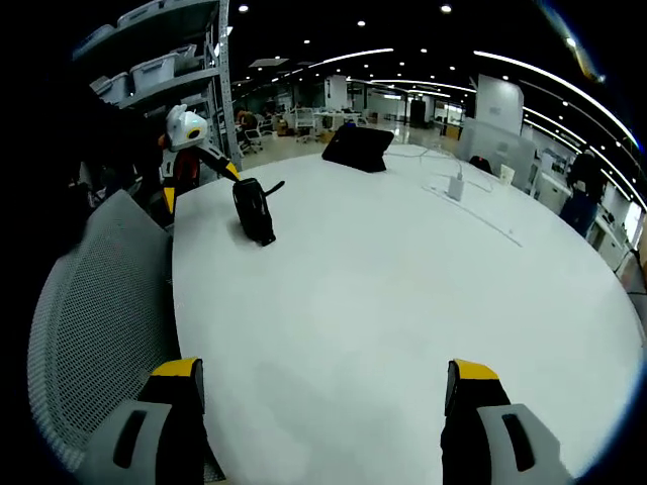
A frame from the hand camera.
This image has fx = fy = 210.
Less than 9 cm from the camera: is that where the point at [335, 391] is? Answer yes or no. No
How far is the point at [451, 289] from where the picture was taken, in centimetres? 24.3 cm
Pick the nearer of the point at [377, 193] and the point at [451, 96]. The point at [377, 193]
I'm wondering how far the point at [400, 203] is from the point at [451, 310]. Answer in centimetres. 25.7 cm
Assess if the point at [451, 310] is at a larger distance from the camera than the point at [400, 203]. Answer yes or no. No
Measure the straight-line distance from the point at [335, 391] to the point at [451, 96]. Answer in centimetres. 626.9 cm
Checking: how far is the point at [244, 359] from my camera right now, in centimetres? 18.6 cm
What distance separates the point at [377, 193] from the point at [451, 289], in centimetres? 27.2 cm
